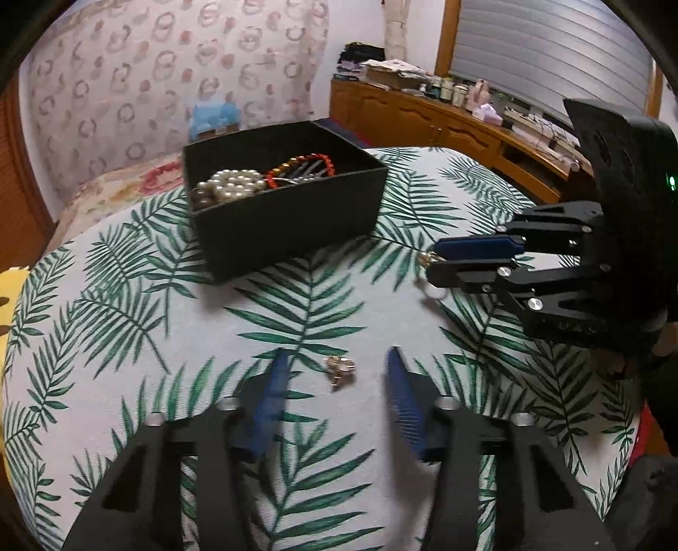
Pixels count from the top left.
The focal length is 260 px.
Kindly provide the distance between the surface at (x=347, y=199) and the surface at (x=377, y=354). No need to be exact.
97 mm
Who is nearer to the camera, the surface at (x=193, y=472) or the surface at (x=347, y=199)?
The surface at (x=193, y=472)
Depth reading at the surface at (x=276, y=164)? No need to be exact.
234 mm
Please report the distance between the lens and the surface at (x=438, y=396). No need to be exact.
83 mm
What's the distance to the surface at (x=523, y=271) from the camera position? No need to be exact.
110 mm
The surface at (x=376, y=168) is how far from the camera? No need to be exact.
167 mm
